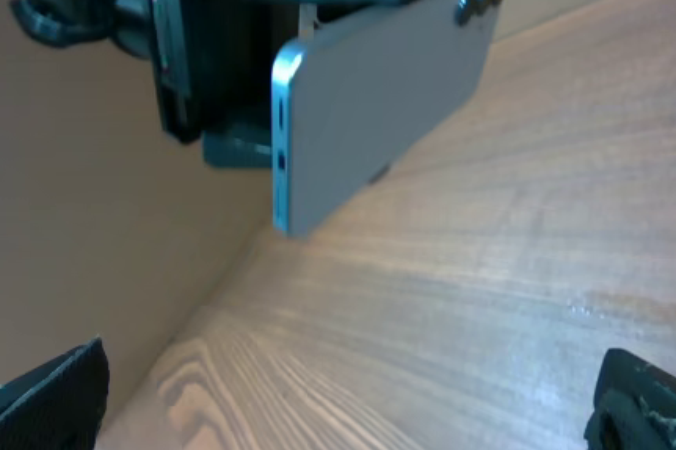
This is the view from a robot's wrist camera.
I'm teleoperating. How do I nudge the gripper in its own frame to get to the phone? Answer: right: 0.8 centimeters, up: 3.3 centimeters, forward: 9.9 centimeters
